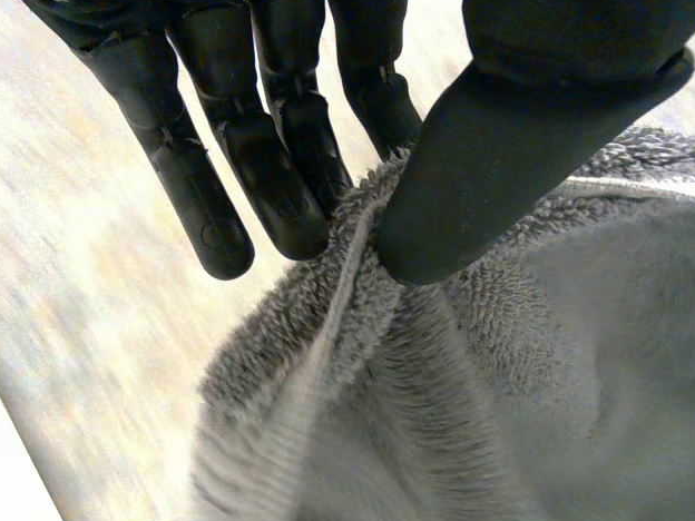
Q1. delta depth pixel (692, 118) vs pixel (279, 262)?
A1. approx. 10.0 centimetres

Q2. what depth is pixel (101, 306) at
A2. approx. 55.0 centimetres

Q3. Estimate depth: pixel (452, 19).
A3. approx. 63.0 centimetres

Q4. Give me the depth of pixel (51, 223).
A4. approx. 54.7 centimetres

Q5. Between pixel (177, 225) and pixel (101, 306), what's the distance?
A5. approx. 13.8 centimetres

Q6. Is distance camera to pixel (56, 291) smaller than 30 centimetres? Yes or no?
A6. no

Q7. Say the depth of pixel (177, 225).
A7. approx. 56.7 centimetres

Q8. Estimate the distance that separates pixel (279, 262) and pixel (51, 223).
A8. approx. 28.6 centimetres

